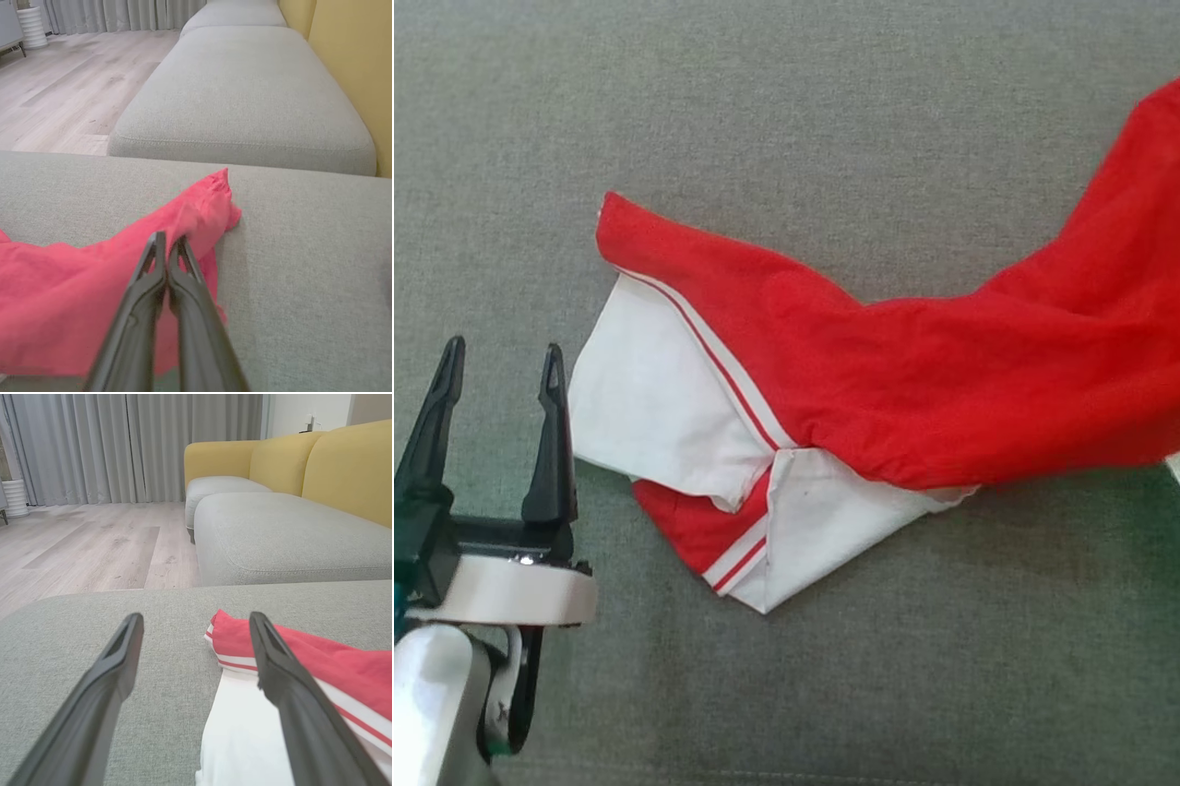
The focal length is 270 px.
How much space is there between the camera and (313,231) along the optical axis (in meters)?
0.298

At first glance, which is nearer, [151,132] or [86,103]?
[151,132]

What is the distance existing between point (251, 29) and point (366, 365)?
4.418 ft

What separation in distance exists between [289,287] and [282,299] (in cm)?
1.5

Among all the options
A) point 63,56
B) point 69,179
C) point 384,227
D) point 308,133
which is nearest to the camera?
point 384,227

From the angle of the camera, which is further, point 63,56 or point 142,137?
point 63,56

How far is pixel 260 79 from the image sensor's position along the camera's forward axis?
28.47 inches

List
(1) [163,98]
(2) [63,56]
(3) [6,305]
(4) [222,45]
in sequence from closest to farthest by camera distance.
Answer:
(3) [6,305], (1) [163,98], (4) [222,45], (2) [63,56]

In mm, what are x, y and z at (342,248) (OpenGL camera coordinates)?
(146, -52, -281)

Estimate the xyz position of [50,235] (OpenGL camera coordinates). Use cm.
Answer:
(-16.4, -4.3, -28.2)

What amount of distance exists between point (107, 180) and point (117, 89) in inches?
62.47

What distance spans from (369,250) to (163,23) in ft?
11.949

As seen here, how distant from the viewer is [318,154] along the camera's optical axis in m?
0.530

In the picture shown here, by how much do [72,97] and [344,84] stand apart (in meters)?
1.503

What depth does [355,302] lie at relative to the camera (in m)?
0.234

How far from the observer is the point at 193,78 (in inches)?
29.08

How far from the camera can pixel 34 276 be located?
7.83 inches

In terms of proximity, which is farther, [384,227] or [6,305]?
[384,227]

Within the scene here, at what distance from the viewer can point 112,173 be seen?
390 millimetres

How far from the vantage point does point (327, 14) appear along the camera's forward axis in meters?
1.074

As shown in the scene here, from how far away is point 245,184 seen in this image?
370 mm

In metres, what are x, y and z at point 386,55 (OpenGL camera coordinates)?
(0.397, 0.293, -0.618)

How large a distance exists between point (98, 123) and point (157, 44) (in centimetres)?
166.9
